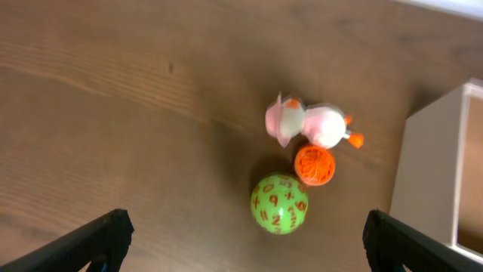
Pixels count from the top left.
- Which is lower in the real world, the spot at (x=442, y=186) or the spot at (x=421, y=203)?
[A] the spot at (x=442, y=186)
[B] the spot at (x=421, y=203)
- [B]
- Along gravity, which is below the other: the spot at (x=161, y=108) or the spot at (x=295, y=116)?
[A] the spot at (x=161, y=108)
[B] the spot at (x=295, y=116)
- [A]
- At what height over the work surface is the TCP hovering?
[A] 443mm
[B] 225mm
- [B]
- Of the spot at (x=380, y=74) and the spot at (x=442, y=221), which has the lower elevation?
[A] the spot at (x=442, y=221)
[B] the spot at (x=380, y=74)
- [B]
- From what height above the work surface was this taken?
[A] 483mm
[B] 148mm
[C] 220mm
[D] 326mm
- [D]
